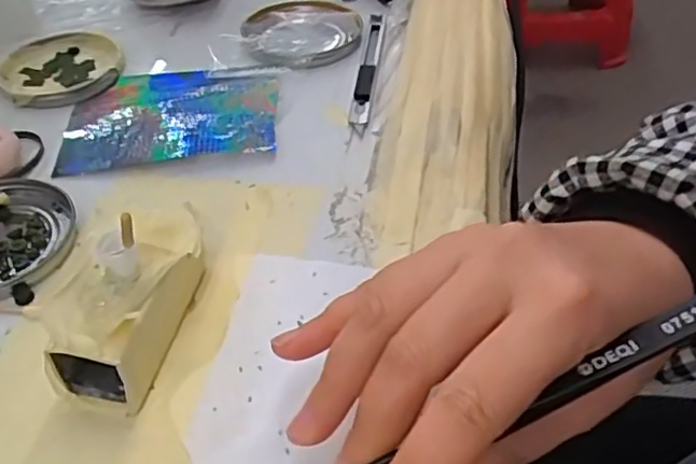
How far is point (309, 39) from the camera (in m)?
0.444
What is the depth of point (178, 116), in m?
0.393
